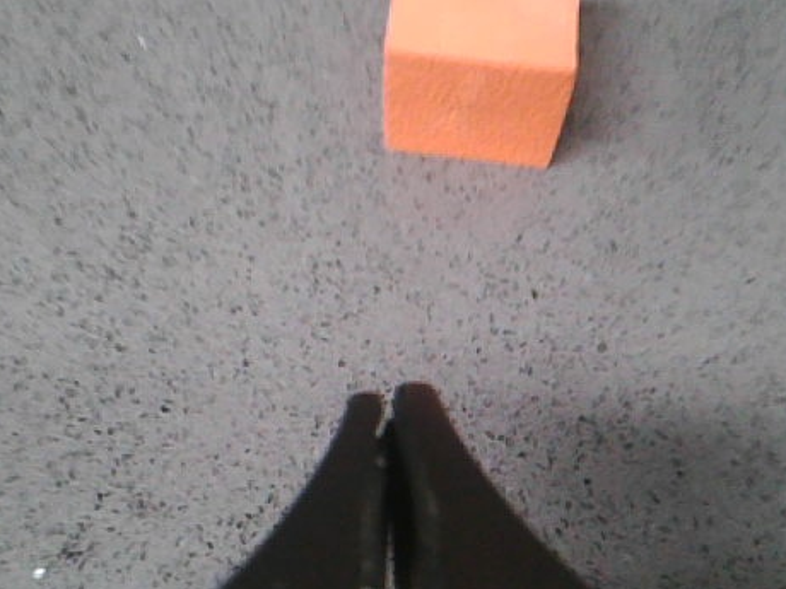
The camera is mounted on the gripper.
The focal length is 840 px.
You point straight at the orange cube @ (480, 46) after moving 2.3 centimetres right and 3.2 centimetres up.
